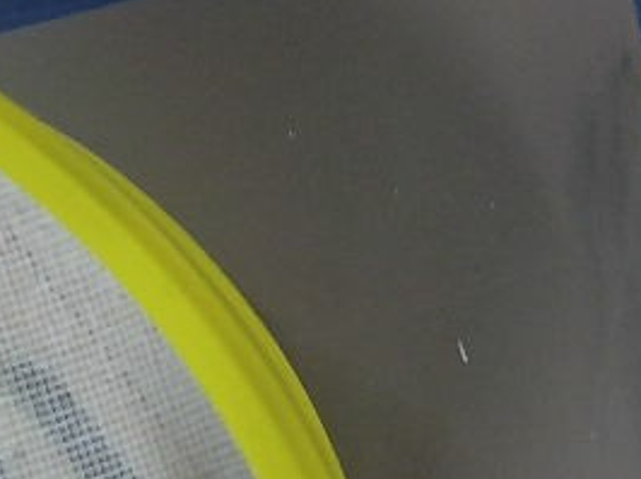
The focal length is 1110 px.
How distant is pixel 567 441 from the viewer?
25.2cm

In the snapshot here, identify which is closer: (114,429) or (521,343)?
(114,429)

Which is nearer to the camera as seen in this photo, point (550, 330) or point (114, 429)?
point (114, 429)

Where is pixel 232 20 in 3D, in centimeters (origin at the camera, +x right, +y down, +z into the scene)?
(-2.0, -4.9, 25.4)

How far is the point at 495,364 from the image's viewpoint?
252 millimetres

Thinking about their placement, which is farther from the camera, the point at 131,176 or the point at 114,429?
the point at 131,176

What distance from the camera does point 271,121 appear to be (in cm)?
25.3

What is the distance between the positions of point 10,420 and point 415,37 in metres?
0.136

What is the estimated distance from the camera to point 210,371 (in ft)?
0.391

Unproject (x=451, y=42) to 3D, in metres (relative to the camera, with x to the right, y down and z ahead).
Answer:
(0.029, -0.044, 0.255)

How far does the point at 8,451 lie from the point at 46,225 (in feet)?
0.112

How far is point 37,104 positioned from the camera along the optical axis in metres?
0.251

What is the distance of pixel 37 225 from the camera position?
0.508 feet

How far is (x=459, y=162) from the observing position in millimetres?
254

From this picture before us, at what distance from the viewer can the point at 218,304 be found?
0.407ft

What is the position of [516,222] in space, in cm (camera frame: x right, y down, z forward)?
(4.4, -0.4, 25.4)

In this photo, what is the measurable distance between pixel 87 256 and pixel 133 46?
0.351 ft

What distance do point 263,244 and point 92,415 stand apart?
0.099 metres

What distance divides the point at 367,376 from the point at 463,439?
2.6cm

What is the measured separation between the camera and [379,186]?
253 millimetres
